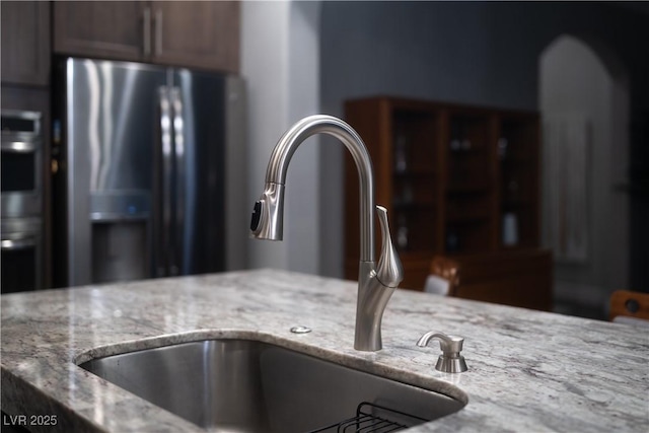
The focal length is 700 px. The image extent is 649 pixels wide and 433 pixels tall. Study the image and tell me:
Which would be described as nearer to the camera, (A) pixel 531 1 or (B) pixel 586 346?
(B) pixel 586 346

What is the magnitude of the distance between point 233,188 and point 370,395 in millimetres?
2560

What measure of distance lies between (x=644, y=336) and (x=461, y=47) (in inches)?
160

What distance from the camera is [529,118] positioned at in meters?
5.35

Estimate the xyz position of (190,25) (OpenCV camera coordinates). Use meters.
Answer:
(-0.70, -0.99, 3.63)

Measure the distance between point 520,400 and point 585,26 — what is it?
5.52 m

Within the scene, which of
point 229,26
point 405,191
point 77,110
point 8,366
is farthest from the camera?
point 405,191

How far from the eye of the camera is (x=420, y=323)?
5.25 ft

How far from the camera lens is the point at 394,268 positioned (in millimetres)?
1243

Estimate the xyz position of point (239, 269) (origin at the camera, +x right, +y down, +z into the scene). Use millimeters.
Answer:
(-450, 280, 3730)

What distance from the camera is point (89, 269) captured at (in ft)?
10.6

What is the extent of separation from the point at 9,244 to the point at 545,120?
5.44m

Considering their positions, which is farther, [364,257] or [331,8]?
[331,8]

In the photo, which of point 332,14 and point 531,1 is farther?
point 531,1

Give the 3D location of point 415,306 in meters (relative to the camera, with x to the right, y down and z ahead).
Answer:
(0.24, 0.24, 1.83)

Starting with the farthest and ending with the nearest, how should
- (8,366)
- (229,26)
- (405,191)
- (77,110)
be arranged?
(405,191), (229,26), (77,110), (8,366)

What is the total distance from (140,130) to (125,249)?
22.8 inches

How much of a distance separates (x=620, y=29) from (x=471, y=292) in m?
3.06

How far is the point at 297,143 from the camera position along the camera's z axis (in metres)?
1.18

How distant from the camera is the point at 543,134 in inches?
276

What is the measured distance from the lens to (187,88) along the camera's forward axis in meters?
3.46

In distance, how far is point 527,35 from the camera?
5723 millimetres

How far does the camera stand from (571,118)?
679 centimetres
